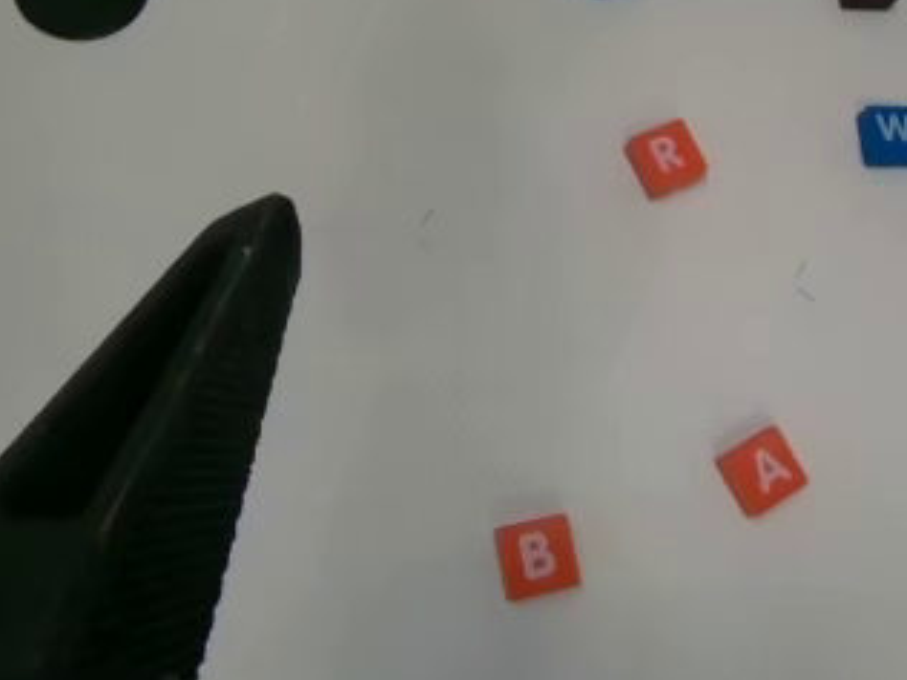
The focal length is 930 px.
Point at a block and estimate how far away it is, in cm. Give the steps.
Pixel: (762, 469)
Edge pixels: (733, 489), (792, 454)
Span in the image = sqrt((792 - 733)^2 + (489 - 454)^2) = 69 px
True span ≈ 3.1 cm
Distance = focal length * true span / span in the image = 930 * 3.1 / 69 = 41.8 cm
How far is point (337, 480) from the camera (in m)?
0.385
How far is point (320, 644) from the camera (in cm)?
36.4
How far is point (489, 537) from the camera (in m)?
0.390
